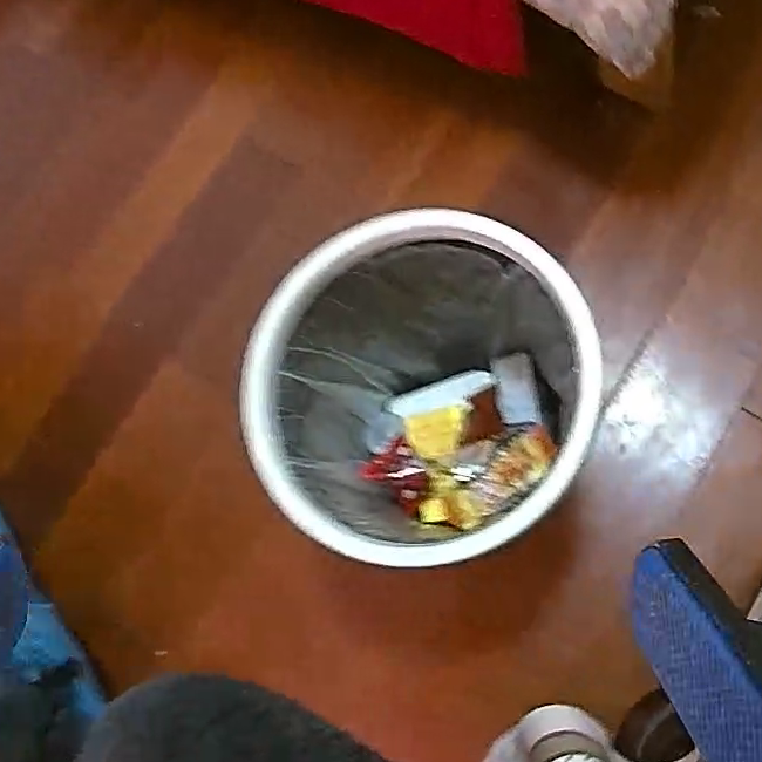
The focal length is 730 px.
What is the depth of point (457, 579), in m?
0.686
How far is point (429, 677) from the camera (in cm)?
65.9
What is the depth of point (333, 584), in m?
0.731
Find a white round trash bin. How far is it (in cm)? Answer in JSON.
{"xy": [406, 299], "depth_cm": 59.1}
